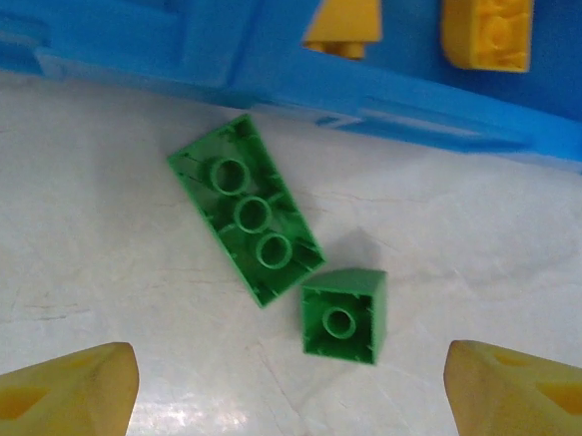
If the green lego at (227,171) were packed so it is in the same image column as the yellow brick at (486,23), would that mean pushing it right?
Yes.
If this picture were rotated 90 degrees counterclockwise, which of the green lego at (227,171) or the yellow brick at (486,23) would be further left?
The yellow brick.
